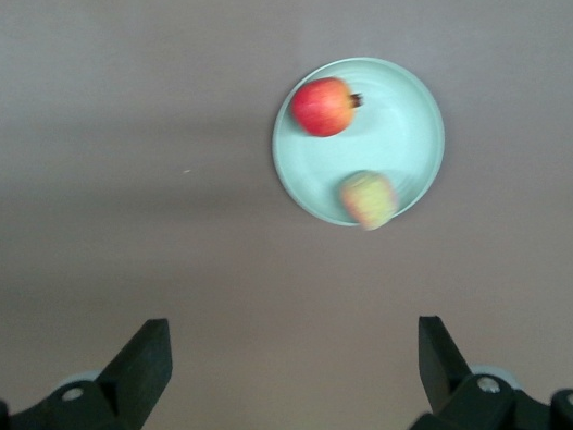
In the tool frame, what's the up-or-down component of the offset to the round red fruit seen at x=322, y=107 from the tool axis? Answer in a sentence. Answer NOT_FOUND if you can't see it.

Moving 9.7 cm up aligns it.

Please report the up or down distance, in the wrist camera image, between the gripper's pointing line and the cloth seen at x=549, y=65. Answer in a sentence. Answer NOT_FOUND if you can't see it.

NOT_FOUND

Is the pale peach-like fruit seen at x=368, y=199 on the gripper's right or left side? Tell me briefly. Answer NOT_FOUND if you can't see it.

Going by the photo, right.

